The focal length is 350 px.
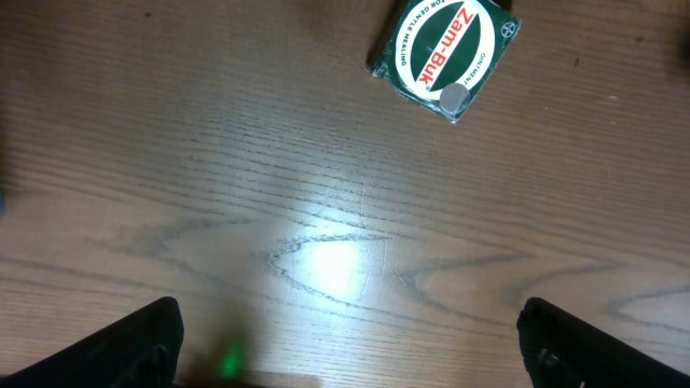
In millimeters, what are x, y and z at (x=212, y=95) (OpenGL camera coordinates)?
(-86, 63, -222)

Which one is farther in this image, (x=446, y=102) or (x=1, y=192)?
(x=1, y=192)

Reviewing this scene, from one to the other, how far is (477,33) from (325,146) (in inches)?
4.44

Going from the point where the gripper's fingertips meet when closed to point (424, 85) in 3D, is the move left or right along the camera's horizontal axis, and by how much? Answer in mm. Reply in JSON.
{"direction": "right", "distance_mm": 44}

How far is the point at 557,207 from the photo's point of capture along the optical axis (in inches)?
10.41

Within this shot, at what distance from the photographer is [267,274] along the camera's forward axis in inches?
11.18

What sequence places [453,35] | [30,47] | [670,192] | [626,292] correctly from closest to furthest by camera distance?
[453,35]
[30,47]
[670,192]
[626,292]

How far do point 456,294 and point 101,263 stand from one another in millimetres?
291

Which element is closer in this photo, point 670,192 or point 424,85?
point 424,85

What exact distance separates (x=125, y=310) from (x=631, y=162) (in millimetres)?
416

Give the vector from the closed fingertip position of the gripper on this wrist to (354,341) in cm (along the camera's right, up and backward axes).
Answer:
(0.7, -10.0, -22.5)

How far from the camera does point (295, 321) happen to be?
307 millimetres

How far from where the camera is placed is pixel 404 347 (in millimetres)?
325

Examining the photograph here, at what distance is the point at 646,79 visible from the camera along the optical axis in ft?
0.738

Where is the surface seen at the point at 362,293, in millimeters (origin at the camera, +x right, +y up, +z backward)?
(13, -83, -296)

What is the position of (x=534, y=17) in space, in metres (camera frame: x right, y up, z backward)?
(0.112, 0.106, -0.208)

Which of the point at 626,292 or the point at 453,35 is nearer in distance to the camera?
the point at 453,35

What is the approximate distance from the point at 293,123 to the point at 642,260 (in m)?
0.304

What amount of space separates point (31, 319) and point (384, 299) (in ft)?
0.997

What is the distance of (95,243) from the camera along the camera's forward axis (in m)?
0.266

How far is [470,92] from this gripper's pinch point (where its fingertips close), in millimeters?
158

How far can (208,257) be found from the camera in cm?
27.5

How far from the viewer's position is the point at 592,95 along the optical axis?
228 mm

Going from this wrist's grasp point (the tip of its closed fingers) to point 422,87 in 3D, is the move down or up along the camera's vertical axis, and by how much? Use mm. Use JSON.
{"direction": "up", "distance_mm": 95}

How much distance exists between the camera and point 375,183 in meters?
0.252

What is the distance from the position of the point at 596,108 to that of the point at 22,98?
37.3 cm

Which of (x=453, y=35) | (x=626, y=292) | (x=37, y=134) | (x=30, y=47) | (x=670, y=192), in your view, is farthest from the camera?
(x=626, y=292)
